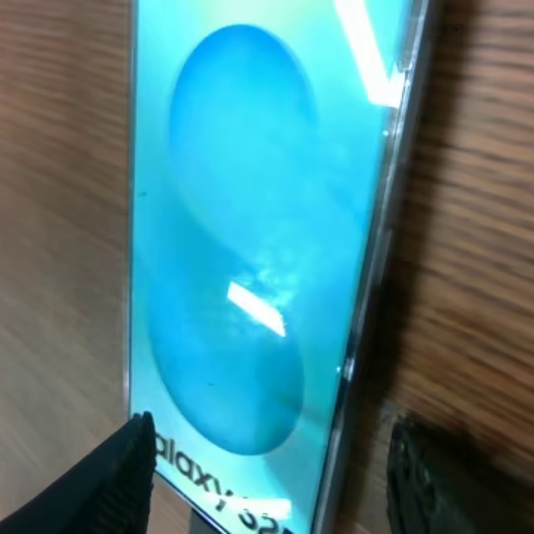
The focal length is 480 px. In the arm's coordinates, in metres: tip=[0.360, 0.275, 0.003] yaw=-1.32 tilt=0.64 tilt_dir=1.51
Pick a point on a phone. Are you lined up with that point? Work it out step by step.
Phone: at (276, 82)
Going straight down, the gripper lands at: (286, 431)
Gap right in the image ≈ -0.003 m
Gap up in the image ≈ 0.067 m
Image right, in the arm's axes = (cos(yaw), sin(yaw)) = (cos(-1.32), sin(-1.32)) = (0.248, -0.969)
Image up, in the arm's axes = (-sin(yaw), cos(yaw)) = (0.969, 0.248)
Move = gap right × image right + gap up × image up = -0.003 × (0.248, -0.969) + 0.067 × (0.969, 0.248) = (0.064, 0.020) m
Target = tip + move = (0.360, 0.275) + (0.064, 0.020) = (0.424, 0.295) m
Distance to move = √(0.064² + 0.020²) = 0.067 m
Lined up (within 0.02 m)? 0.067 ≥ 0.02, so no
